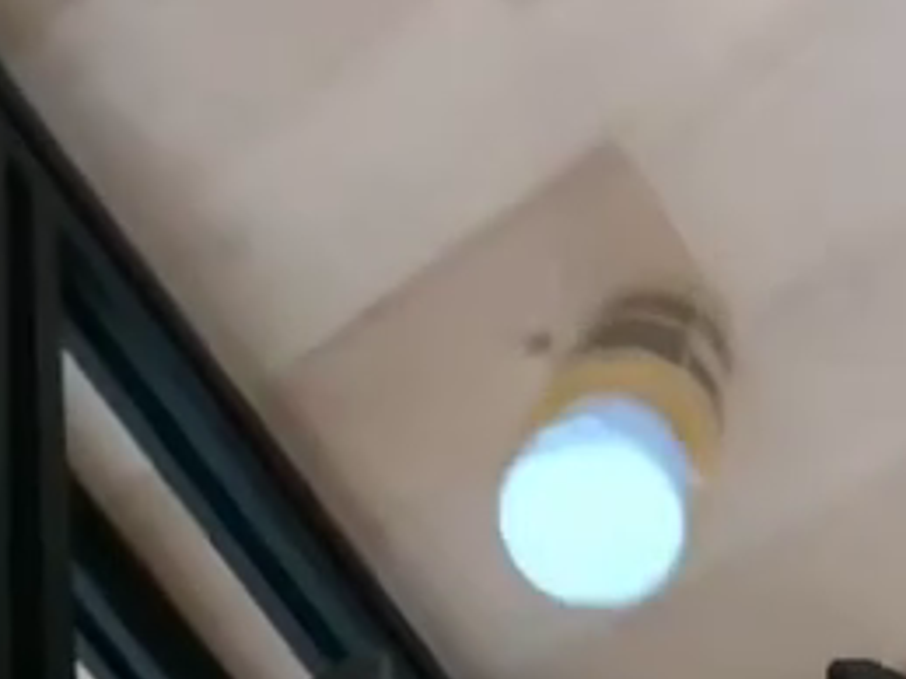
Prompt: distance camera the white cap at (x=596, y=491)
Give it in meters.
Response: 0.163

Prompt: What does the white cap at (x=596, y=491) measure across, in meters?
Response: 0.026

